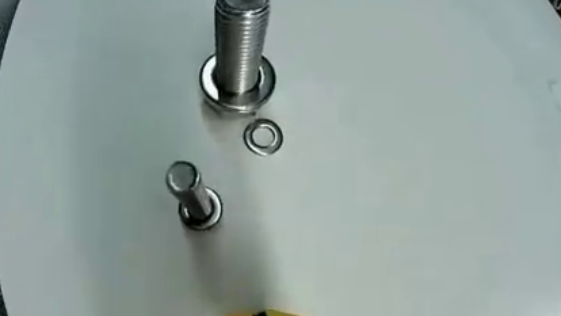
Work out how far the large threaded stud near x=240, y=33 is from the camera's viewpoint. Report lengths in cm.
9.2
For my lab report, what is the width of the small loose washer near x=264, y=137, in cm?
2.0
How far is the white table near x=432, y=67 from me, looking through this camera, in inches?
6.7
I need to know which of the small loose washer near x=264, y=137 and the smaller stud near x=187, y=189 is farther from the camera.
small loose washer
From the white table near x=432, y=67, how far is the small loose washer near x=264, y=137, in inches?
5.9
